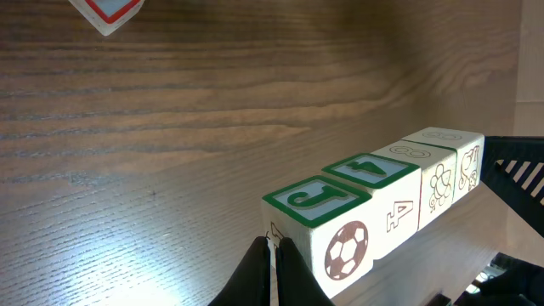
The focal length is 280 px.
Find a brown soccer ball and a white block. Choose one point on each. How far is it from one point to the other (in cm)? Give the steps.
Brown soccer ball: at (348, 245), depth ≈ 9.3 cm
White block: at (435, 158), depth ≈ 12.6 cm
Difference in the image plane ≈ 5.7 cm
Depth difference = 12.6 − 9.3 = 3.3 cm
Distance = √(difference in the image plane² + depth difference²) = √(5.7² + 3.3²) = 6.6 cm
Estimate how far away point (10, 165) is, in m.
0.161
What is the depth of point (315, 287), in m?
0.061
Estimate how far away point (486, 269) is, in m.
0.702
